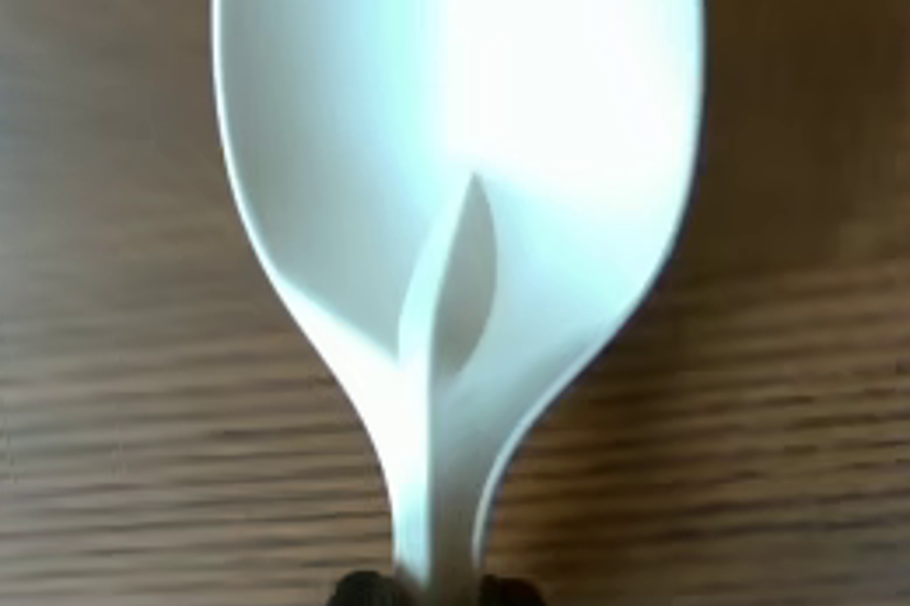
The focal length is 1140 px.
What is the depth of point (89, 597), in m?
0.117
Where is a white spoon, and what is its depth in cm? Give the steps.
Position in the image: (460, 12)
Edge pixels: (243, 217), (677, 217)
Size in the image = 677 - 243 = 434 px
True size ≈ 3.5 cm
Depth = focal length * true size / size in the image = 1140 * 3.5 / 434 = 9.2 cm
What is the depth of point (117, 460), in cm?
11.4
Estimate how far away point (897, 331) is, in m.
0.101
